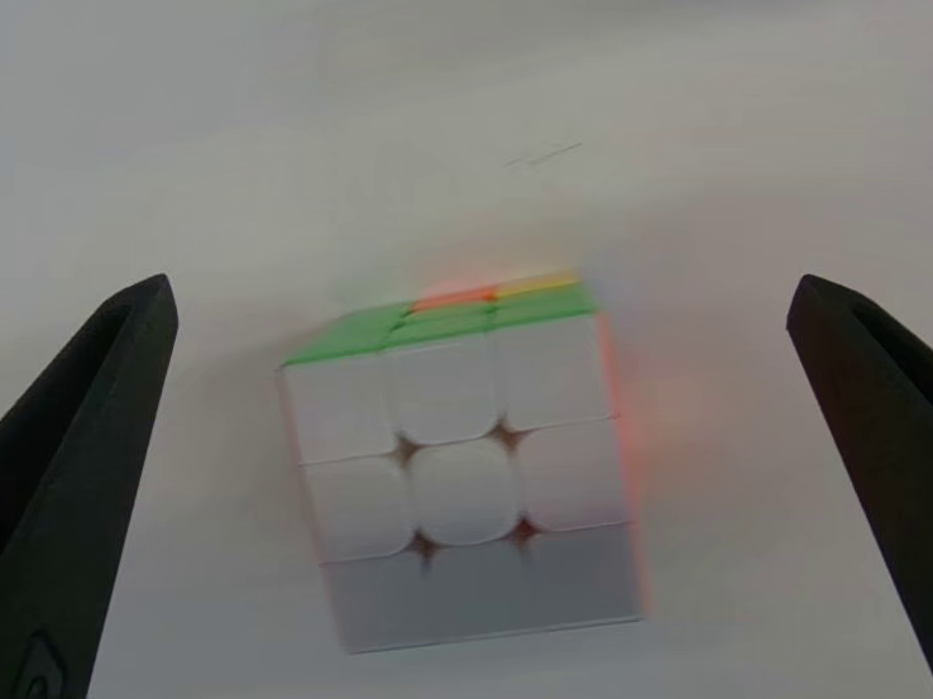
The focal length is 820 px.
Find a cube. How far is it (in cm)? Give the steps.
Location: (464, 467)
Endpoints: (306, 492), (617, 442)
Span in the image = √((617 − 306)² + (492 − 442)²) = 315 px
Actual span ≈ 5.4 cm
Depth = focal length × actual span ÷ span in the image = 820 × 5.4 ÷ 315 = 14.1 cm
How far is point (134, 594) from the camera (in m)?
0.21
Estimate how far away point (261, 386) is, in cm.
20.0
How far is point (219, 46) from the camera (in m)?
0.19
